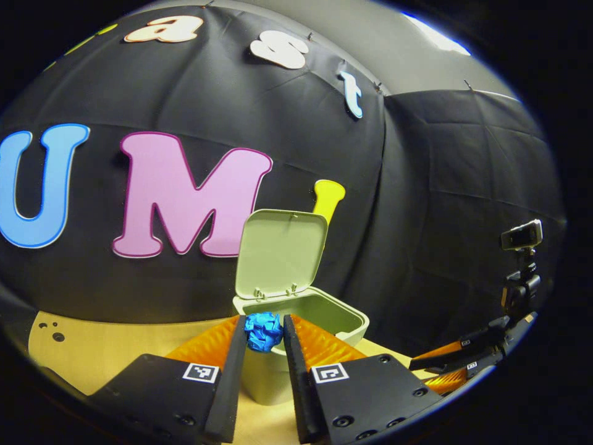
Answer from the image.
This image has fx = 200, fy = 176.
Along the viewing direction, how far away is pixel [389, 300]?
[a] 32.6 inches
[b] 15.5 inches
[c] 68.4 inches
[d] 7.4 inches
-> [a]
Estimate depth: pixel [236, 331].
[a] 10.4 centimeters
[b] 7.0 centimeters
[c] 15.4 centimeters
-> [a]
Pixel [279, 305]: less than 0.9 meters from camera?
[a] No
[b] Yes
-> [b]
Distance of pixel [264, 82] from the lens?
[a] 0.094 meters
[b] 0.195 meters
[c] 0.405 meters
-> [c]
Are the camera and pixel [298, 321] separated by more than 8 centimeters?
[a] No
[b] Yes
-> [b]
